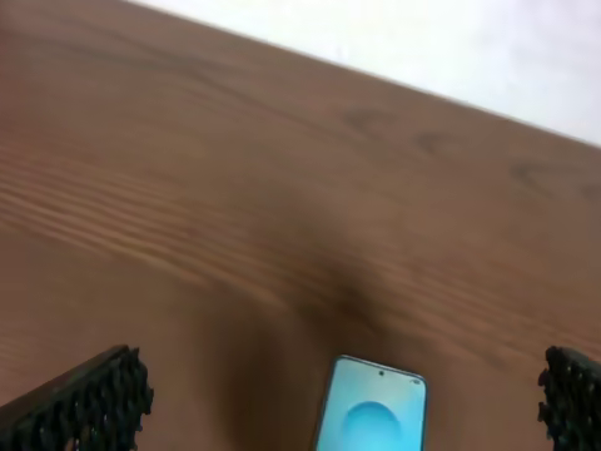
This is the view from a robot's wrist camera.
(1) From the wrist cam's point of view, where is the phone relative to the gripper's aim, horizontally and vertically, in inches?
Solution: right: 0.6 inches, down: 6.0 inches
(2) How far must the jaws travel forward to reach the level of the phone, in inches?
Solution: about 4.7 inches
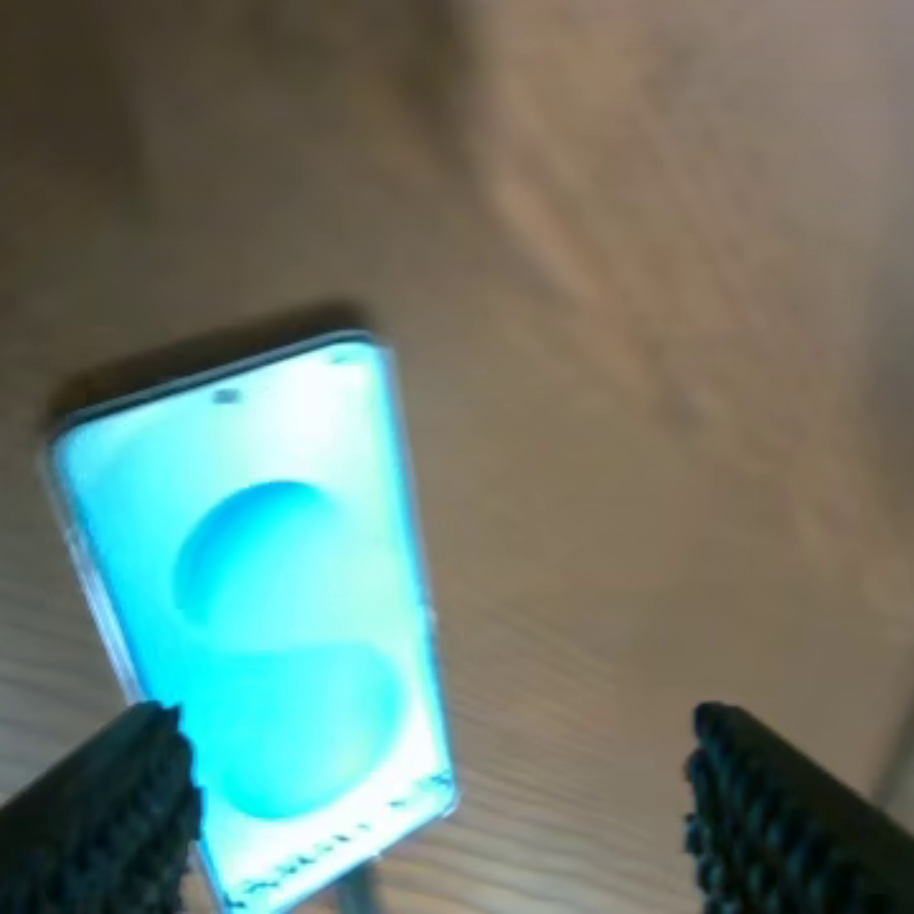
(3) How far must the jaws travel forward to reach the level of the phone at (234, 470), in inches?
Solution: about 3.2 inches
